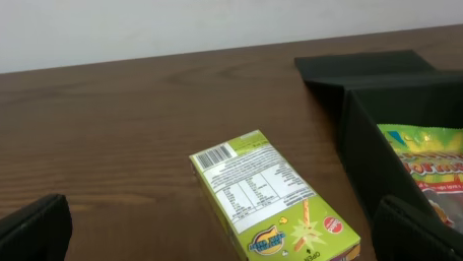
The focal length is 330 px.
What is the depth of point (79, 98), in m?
0.507
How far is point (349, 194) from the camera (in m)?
0.307
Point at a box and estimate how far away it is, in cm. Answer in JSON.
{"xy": [293, 239], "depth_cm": 24.1}
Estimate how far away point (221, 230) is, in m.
0.286
